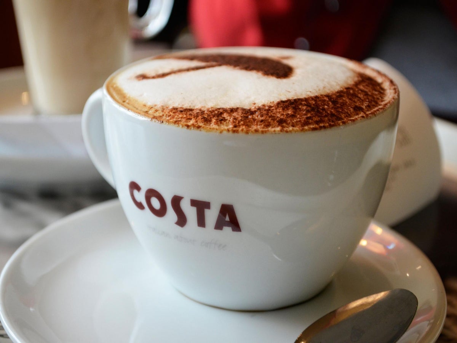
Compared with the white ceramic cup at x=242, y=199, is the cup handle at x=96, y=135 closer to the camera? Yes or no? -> No
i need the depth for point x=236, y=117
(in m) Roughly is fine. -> Around 0.23 metres
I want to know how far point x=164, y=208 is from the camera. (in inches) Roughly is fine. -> Around 10 inches
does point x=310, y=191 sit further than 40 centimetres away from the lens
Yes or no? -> No
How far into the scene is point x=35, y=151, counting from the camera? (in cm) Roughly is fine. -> Around 36 centimetres
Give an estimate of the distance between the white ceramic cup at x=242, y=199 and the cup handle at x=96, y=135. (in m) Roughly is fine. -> Around 0.09 metres
